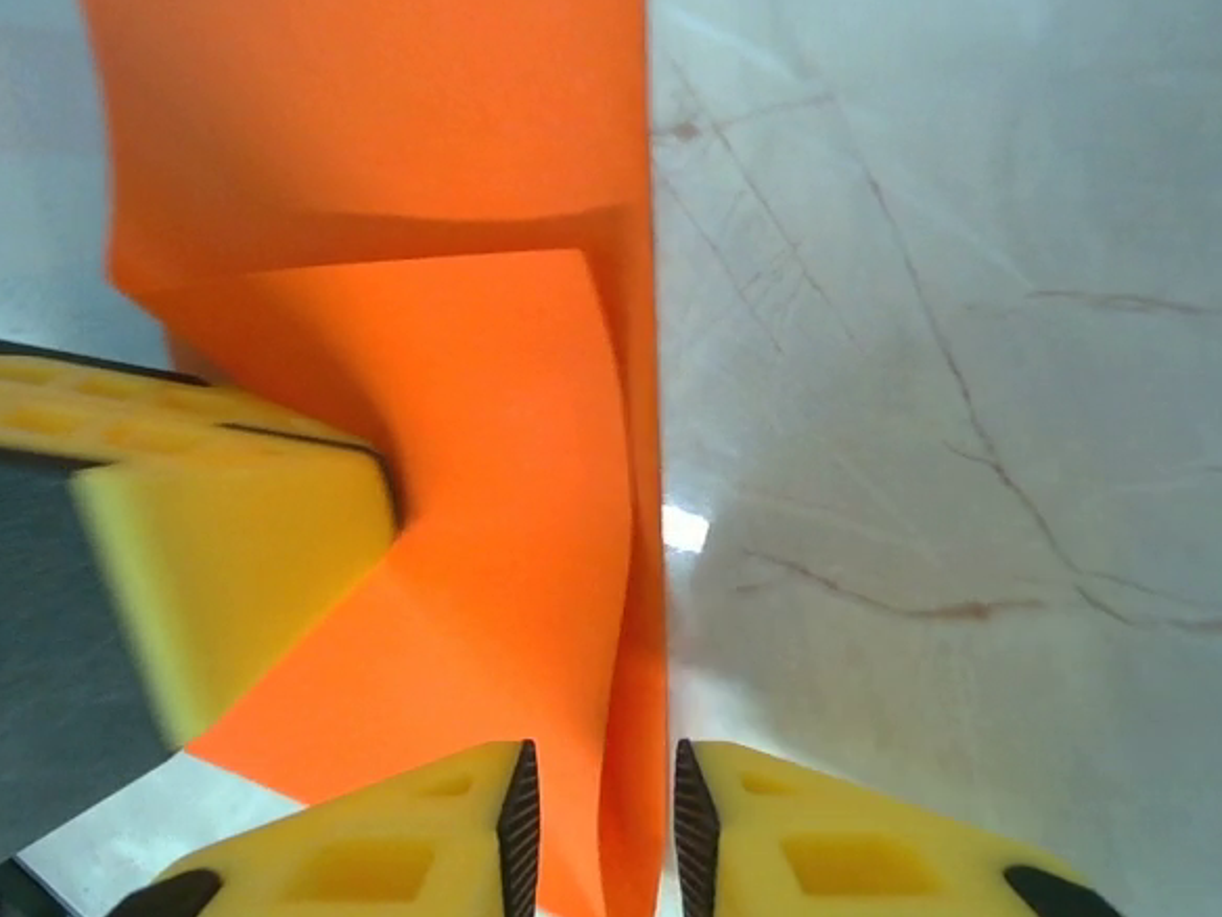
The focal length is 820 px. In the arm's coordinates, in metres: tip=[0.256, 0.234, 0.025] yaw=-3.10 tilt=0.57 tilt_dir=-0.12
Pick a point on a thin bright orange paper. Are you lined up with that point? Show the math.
Thin bright orange paper: pixel (381, 170)
Going straight down, the gripper lands at: (670, 708)
Error right in the picture ≈ -0.040 m
Error up in the picture ≈ 0.066 m
Picture right, in the arm's axes = (cos(yaw), sin(yaw)) = (cos(-3.10), sin(-3.10)) = (-0.999, -0.042)
Picture up, in the arm's axes = (-sin(yaw), cos(yaw)) = (0.042, -0.999)
Move = error right * picture right + error up * picture up = -0.040 * (-0.999, -0.042) + 0.066 * (0.042, -0.999) = (0.043, -0.064) m
New position = tip + move = (0.256, 0.234) + (0.043, -0.064) = (0.299, 0.170) m
Distance to move = sqrt(0.043^2 + (-0.064)^2) = 0.077 m
Lined up (within 0.02 m)? 0.077 >= 0.02, so no
